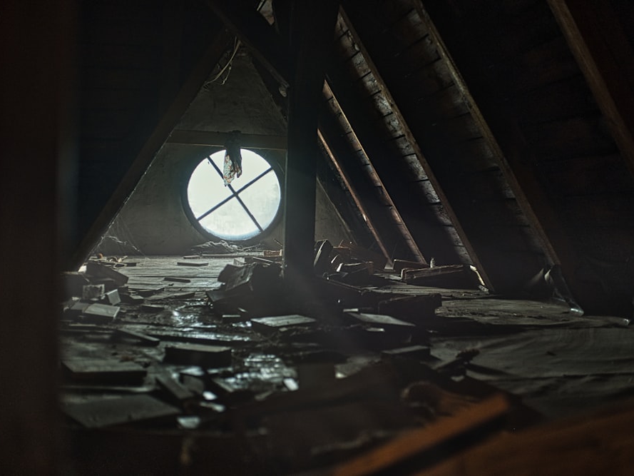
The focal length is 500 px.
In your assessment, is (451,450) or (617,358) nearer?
(451,450)

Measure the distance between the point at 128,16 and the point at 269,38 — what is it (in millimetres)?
790

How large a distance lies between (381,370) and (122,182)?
2207 mm

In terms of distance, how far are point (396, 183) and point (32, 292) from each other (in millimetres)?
3895

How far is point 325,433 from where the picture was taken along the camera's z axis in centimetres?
116

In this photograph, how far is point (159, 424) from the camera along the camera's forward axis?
1197 millimetres

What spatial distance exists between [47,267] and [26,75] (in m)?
0.19

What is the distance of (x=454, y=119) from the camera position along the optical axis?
314 cm

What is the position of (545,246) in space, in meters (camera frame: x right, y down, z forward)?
(1.32, 0.05, 2.87)

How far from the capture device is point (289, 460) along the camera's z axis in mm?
1032

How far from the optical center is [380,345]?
2127mm

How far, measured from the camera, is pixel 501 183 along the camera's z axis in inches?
123

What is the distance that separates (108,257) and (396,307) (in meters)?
5.20

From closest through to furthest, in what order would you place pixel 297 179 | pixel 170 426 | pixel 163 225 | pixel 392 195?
pixel 170 426, pixel 297 179, pixel 392 195, pixel 163 225

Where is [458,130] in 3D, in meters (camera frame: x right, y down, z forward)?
(0.90, -0.68, 3.17)

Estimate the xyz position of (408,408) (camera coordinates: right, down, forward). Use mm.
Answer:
(241, 450, 1320)

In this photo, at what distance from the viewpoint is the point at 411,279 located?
430 cm

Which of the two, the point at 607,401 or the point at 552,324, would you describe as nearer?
the point at 607,401

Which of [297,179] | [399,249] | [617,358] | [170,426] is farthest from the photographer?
[399,249]

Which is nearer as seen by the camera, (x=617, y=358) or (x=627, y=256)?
(x=617, y=358)

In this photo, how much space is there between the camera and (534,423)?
4.03 feet

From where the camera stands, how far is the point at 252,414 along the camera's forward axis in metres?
1.23

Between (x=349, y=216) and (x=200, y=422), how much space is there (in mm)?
5595
